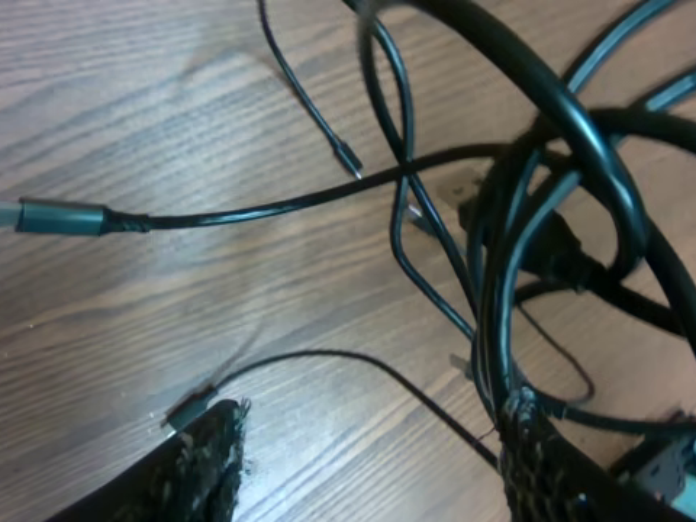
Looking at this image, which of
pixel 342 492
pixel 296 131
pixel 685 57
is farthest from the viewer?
pixel 685 57

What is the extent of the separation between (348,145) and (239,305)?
0.450 feet

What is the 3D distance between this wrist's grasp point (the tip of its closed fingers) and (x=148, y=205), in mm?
249

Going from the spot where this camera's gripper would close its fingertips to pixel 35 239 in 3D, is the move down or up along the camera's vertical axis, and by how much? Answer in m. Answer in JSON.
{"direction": "up", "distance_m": 0.046}

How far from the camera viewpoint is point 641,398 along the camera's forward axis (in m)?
0.506

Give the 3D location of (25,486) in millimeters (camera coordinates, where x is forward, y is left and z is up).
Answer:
(286, 188, -132)

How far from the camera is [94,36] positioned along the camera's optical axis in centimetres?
27.9

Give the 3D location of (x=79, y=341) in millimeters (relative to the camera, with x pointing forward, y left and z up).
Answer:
(290, 159, -48)

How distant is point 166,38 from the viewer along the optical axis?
29.3 cm

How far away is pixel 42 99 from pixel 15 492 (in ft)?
0.742

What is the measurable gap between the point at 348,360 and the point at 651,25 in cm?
45.7

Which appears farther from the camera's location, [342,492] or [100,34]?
[342,492]

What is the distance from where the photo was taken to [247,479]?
0.337m

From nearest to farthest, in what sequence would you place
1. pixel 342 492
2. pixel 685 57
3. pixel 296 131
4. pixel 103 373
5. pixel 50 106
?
pixel 50 106
pixel 103 373
pixel 296 131
pixel 342 492
pixel 685 57

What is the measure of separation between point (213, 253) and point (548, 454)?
0.274 meters

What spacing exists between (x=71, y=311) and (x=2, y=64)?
0.139 metres

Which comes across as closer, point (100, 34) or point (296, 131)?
point (100, 34)

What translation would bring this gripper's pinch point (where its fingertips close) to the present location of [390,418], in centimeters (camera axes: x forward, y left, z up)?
(28.5, -3.0, -9.4)

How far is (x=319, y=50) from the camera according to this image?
0.330 m

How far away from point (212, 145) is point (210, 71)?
0.152ft

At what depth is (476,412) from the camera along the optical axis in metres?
0.414

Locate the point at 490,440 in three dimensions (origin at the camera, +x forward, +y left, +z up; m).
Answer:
(0.424, -0.132, -0.165)

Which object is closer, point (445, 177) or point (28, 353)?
point (28, 353)

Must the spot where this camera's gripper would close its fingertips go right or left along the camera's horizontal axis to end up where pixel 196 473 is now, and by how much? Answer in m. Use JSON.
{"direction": "left", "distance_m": 0.029}

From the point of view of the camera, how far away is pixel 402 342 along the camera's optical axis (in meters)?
0.378

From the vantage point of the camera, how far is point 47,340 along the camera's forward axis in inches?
11.17

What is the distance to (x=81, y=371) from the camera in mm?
292
